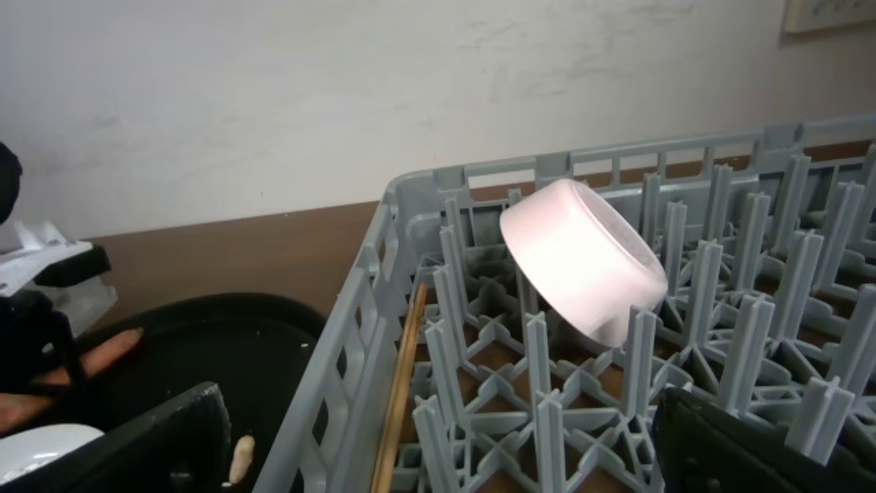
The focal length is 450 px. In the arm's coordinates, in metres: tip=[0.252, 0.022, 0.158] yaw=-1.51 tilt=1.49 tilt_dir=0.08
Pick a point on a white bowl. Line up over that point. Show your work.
White bowl: at (589, 260)
Spot straight below the gripper: below the picture
Offset right in the picture ≈ 0.076 m
Offset up in the picture ≈ 0.153 m
Picture right, in the arm's axes = (cos(yaw), sin(yaw)) = (cos(-1.51), sin(-1.51)) = (0.061, -0.998)
Picture up, in the arm's axes = (-sin(yaw), cos(yaw)) = (0.998, 0.061)
Move = offset right · picture right + offset up · picture up = 0.076 · (0.061, -0.998) + 0.153 · (0.998, 0.061) = (0.157, -0.067) m
New position = tip + move = (0.252, 0.022) + (0.157, -0.067) = (0.409, -0.045) m
Length of the move = √(0.157² + (-0.067)²) = 0.171 m
Lined up before moving (within 0.02 m)? 0.171 ≥ 0.02, so no
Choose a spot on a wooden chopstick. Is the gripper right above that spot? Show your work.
Wooden chopstick: at (404, 384)
Spot straight below the gripper: below the picture
Offset right in the picture ≈ -0.047 m
Offset up in the picture ≈ 0.146 m
Picture right, in the arm's axes = (cos(yaw), sin(yaw)) = (cos(-1.51), sin(-1.51)) = (0.061, -0.998)
Picture up, in the arm's axes = (-sin(yaw), cos(yaw)) = (0.998, 0.061)
Move = offset right · picture right + offset up · picture up = -0.047 · (0.061, -0.998) + 0.146 · (0.998, 0.061) = (0.143, 0.056) m
New position = tip + move = (0.252, 0.022) + (0.143, 0.056) = (0.395, 0.078) m
Length of the move = √(0.143² + 0.056²) = 0.154 m
Lined up (within 0.02 m)? 0.154 ≥ 0.02, so no
